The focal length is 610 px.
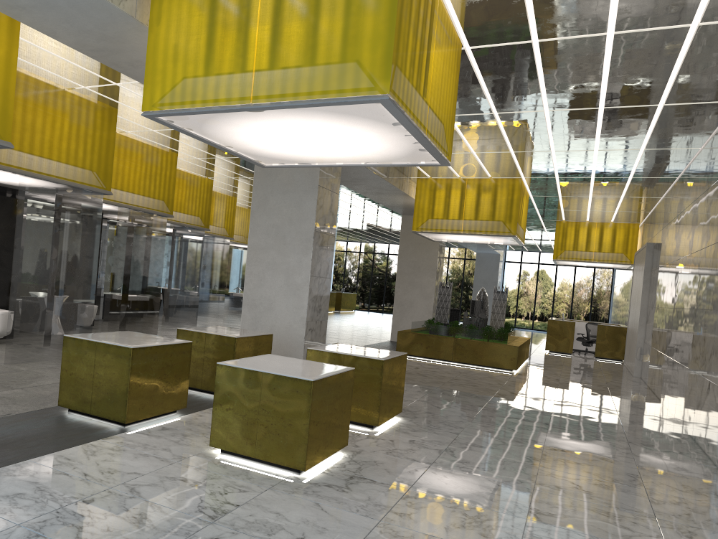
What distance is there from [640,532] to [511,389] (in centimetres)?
962

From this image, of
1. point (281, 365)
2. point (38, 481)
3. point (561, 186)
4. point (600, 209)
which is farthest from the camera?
point (600, 209)

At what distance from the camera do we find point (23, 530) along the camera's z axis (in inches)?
178

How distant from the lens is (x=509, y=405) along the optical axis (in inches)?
559

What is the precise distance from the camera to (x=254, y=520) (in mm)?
5600

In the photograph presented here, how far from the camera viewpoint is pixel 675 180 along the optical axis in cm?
1966

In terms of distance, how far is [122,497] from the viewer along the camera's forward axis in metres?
5.55

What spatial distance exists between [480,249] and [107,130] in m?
34.2

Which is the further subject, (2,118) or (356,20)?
(2,118)

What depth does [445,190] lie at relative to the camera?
20.9 meters

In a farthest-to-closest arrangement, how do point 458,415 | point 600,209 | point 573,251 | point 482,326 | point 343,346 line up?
point 573,251 → point 600,209 → point 482,326 → point 458,415 → point 343,346

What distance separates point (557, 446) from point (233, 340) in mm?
5476

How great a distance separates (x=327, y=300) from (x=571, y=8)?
26.6 feet

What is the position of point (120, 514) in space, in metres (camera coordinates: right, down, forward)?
(-2.12, 2.22, 5.18)

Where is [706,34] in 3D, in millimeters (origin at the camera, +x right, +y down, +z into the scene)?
(4330, -3017, 9266)

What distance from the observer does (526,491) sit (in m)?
7.94

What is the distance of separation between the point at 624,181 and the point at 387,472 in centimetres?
1482

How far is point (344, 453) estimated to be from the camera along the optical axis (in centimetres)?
840

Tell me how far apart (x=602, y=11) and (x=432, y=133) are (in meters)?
2.49

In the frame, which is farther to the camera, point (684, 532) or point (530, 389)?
point (530, 389)

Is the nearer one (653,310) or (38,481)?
(38,481)

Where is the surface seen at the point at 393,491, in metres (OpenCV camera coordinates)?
(0.36, 2.49, 7.14)

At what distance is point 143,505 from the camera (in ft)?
17.9
